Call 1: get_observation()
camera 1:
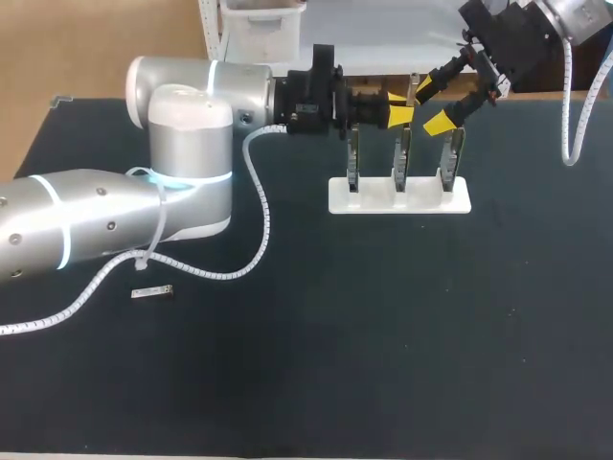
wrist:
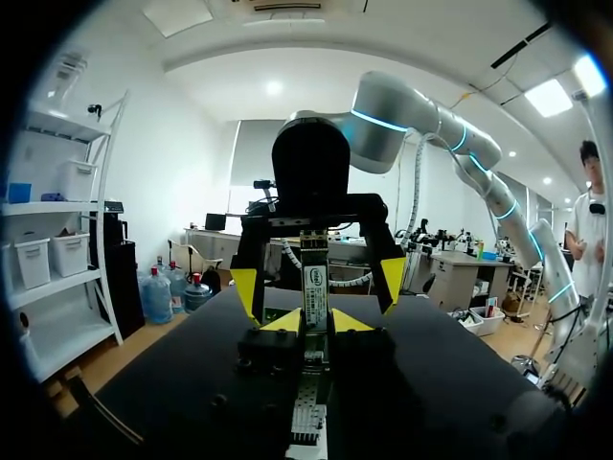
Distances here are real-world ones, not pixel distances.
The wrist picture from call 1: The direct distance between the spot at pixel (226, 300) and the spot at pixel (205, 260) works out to 5 ft.
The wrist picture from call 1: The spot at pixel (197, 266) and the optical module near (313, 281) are 7 ft apart.
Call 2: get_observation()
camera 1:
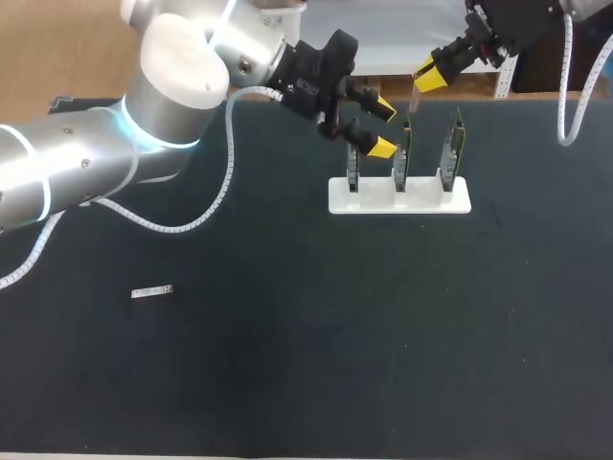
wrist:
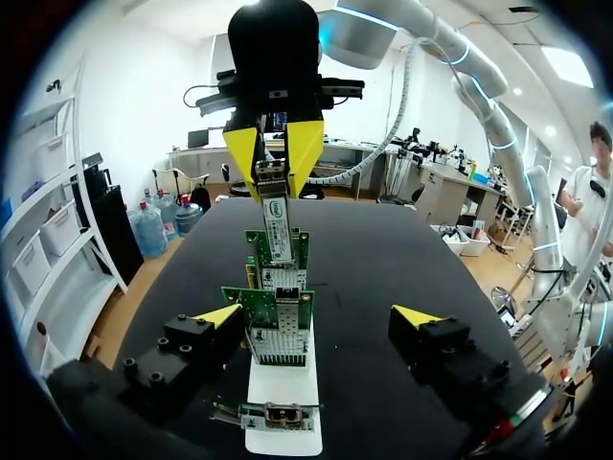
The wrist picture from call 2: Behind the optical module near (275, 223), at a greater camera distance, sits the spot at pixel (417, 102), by 7 ft.
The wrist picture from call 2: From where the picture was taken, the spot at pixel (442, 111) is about 7 ft away.
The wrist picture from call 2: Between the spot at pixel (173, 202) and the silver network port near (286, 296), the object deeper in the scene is the spot at pixel (173, 202).
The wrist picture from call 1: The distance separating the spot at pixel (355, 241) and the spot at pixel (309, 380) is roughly 9 ft.
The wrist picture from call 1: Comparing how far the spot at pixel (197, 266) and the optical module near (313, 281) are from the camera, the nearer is the optical module near (313, 281).
